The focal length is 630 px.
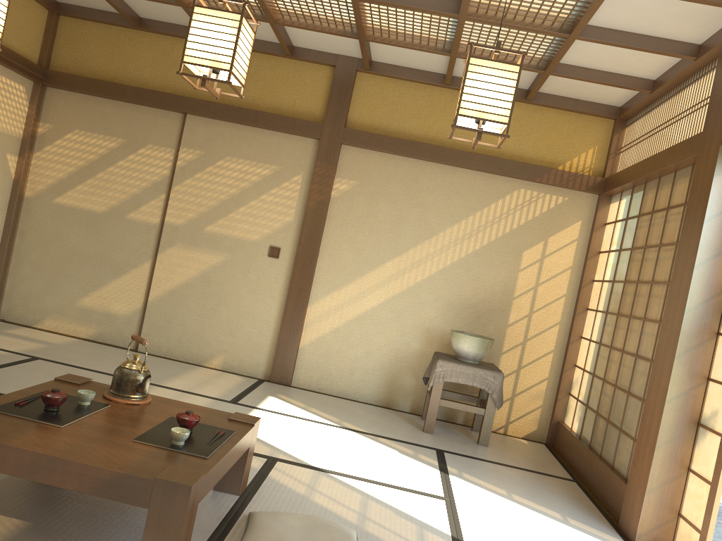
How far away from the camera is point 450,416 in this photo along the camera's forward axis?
5.55 metres

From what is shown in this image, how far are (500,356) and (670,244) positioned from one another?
1.96 metres

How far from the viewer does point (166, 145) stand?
5.78 meters

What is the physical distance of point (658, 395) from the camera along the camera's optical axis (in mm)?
3472

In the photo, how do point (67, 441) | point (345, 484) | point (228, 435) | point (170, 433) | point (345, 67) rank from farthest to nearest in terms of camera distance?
1. point (345, 67)
2. point (345, 484)
3. point (228, 435)
4. point (170, 433)
5. point (67, 441)

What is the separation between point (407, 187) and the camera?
5.60 m

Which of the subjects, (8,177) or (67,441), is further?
(8,177)

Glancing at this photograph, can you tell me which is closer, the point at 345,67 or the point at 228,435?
the point at 228,435

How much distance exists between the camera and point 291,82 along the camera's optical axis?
5677 millimetres

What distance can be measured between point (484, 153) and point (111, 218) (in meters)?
3.47

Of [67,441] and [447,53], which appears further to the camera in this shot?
[447,53]

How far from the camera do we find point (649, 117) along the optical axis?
16.0 ft

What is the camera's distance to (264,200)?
18.7 ft

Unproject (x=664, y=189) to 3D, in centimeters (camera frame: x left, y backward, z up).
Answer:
(-207, -426, 55)

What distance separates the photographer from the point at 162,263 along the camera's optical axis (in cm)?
575

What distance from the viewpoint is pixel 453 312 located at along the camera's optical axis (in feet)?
18.2

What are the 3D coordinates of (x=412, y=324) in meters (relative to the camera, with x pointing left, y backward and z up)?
(-0.46, -5.58, -0.48)

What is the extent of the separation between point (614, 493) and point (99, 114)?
529cm

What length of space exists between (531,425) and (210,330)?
118 inches

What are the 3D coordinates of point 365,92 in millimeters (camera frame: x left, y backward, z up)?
(-41, -5628, 1602)

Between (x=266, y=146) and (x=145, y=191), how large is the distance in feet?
3.98

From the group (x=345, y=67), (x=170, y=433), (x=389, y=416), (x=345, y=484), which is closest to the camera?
(x=170, y=433)

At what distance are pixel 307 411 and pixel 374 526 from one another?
1962 millimetres
